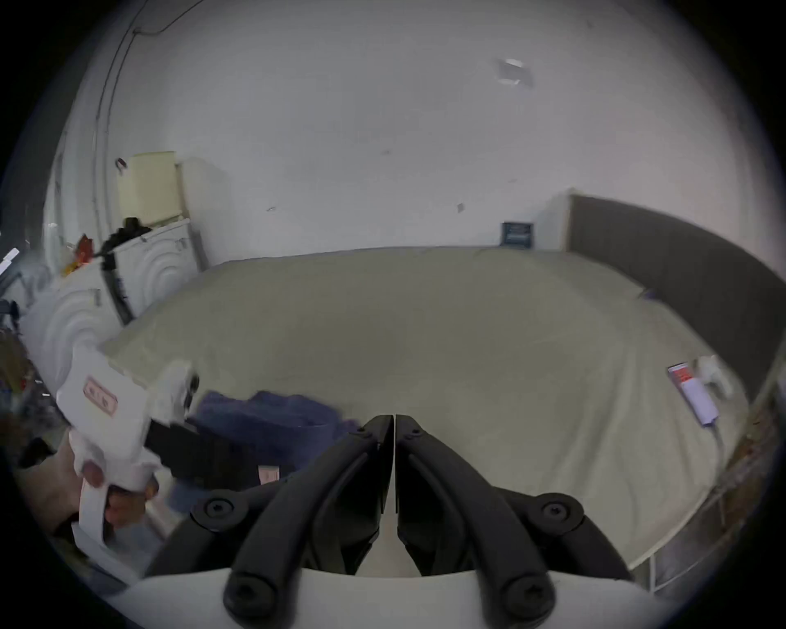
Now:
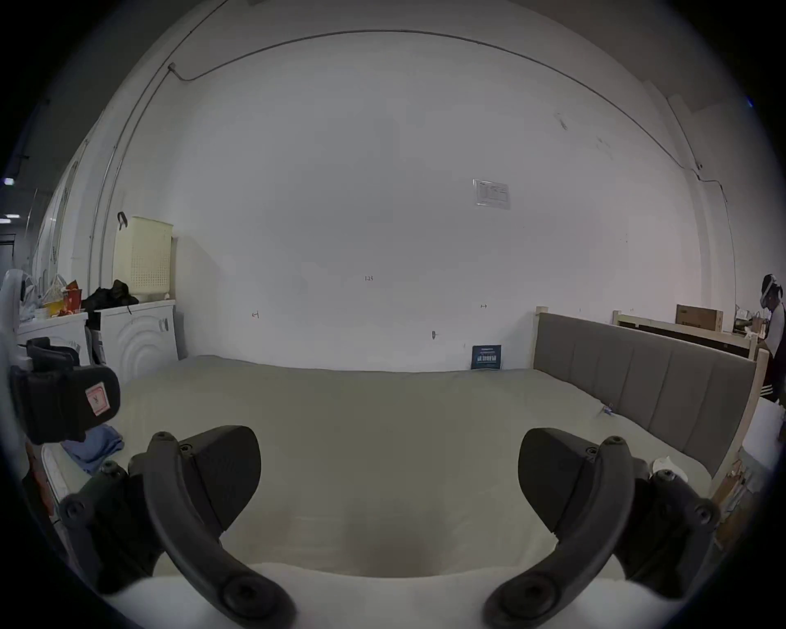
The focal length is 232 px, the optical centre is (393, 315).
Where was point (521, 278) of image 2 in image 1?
[552, 157]
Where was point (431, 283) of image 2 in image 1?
[455, 154]
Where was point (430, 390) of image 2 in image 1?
[458, 258]
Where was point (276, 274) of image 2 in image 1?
[288, 164]
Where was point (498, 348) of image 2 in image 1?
[529, 226]
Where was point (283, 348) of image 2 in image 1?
[303, 235]
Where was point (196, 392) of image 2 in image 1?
[216, 289]
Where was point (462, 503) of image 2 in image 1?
[499, 355]
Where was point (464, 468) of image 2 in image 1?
[499, 321]
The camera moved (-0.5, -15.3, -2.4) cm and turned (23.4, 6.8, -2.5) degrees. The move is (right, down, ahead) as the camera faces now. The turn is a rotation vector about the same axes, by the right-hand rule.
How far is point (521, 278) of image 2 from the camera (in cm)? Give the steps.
In image 1: (552, 157)
Lens distortion: too large to triangulate
Depth ≈ 117.4 cm
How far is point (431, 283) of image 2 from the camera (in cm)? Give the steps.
In image 1: (455, 154)
Lens distortion: too large to triangulate
Depth ≈ 116.1 cm
